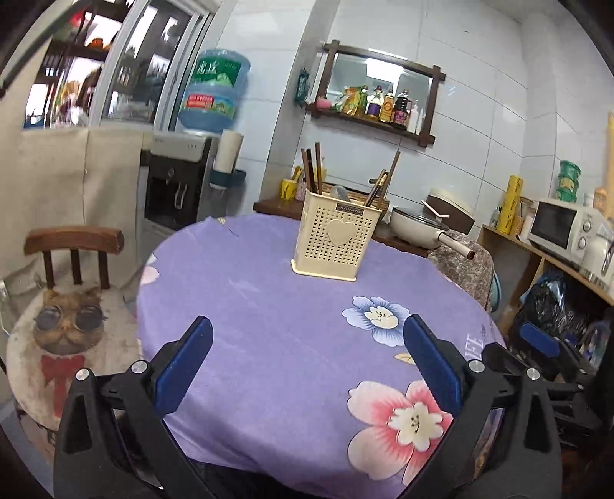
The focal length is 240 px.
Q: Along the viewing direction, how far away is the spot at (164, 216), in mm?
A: 935 millimetres
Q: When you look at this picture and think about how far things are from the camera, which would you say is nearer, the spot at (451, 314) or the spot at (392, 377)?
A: The spot at (392, 377)
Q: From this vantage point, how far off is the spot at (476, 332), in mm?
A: 352 millimetres
